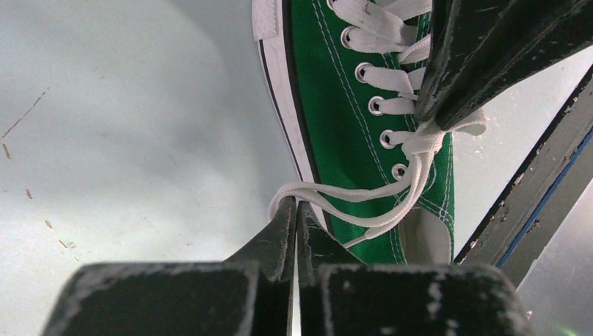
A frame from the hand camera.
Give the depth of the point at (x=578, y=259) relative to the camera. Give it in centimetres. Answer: 41.2 cm
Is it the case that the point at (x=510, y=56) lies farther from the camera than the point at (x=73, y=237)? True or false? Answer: False
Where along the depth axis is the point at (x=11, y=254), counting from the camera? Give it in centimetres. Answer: 13.9 cm
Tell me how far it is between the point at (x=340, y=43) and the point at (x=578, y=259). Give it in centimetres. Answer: 48.2 cm
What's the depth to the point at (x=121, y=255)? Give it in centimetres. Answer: 15.9 cm
